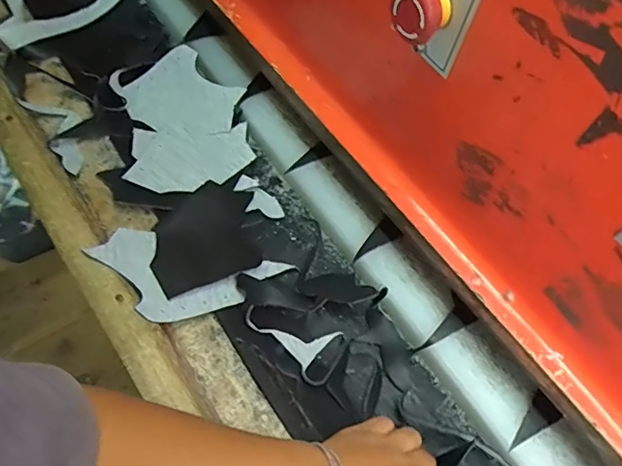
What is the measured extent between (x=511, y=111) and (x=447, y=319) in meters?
0.21

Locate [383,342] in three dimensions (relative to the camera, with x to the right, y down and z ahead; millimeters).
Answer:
(69, 104, 493)

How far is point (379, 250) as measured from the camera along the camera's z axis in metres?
0.50

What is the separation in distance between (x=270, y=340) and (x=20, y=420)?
0.813ft

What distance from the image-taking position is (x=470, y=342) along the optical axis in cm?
46.8

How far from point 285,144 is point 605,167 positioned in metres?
0.32

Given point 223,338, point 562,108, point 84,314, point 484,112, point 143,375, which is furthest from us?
point 84,314

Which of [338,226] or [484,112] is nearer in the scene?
[484,112]

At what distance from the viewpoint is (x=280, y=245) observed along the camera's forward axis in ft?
1.73

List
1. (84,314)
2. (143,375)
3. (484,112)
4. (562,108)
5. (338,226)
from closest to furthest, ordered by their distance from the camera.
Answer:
(562,108)
(484,112)
(143,375)
(338,226)
(84,314)

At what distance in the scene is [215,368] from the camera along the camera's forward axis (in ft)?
1.48

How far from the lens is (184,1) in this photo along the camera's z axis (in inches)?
24.10

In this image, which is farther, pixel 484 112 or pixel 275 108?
pixel 275 108

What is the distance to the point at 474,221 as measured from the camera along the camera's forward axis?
0.42m

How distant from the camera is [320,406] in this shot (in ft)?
1.46

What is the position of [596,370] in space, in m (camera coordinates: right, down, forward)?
(0.216, 0.104, 0.391)

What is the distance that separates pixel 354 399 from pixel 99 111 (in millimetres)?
375

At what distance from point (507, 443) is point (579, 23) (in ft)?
1.08

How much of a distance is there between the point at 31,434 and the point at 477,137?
325mm

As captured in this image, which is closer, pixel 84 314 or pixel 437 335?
pixel 437 335

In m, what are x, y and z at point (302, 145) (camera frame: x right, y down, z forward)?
(-0.009, -0.093, 0.552)

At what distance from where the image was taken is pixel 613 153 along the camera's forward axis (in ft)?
0.95

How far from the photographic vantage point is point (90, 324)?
1.26 metres
